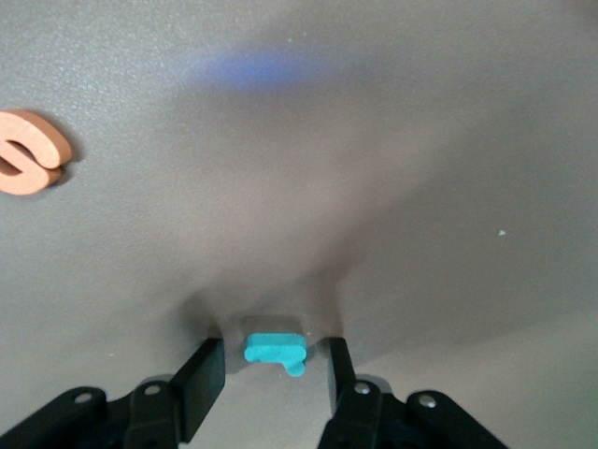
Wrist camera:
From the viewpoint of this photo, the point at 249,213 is 13cm away.
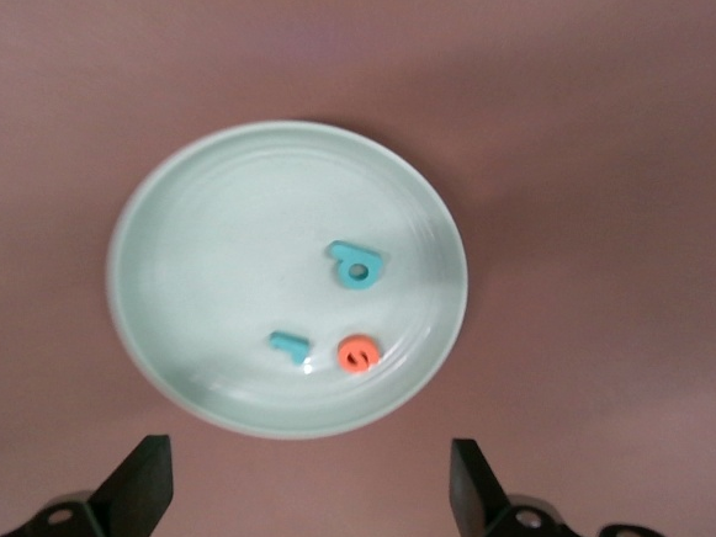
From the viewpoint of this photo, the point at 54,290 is 28cm away.
